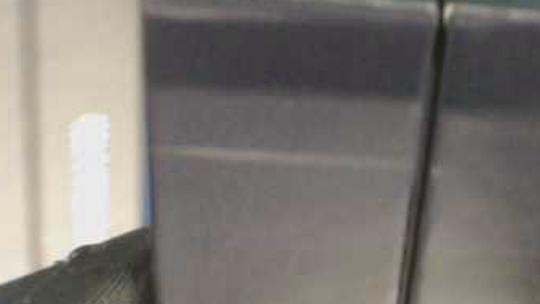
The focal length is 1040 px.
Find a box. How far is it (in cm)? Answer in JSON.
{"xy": [289, 4], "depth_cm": 10.3}
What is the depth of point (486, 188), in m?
0.12
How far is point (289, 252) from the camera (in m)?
0.12
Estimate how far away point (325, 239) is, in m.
0.12
